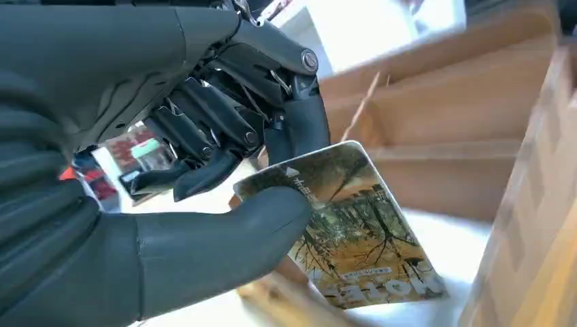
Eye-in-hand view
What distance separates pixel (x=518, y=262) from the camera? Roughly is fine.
Around 11 cm.
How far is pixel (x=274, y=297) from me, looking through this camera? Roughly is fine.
Around 16 cm.
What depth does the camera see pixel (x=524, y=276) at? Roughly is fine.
Roughly 11 cm from the viewpoint.
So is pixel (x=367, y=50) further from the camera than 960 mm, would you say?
No.
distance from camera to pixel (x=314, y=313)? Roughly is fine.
That's 13 cm.
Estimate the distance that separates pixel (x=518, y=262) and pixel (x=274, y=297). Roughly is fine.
approx 12 cm
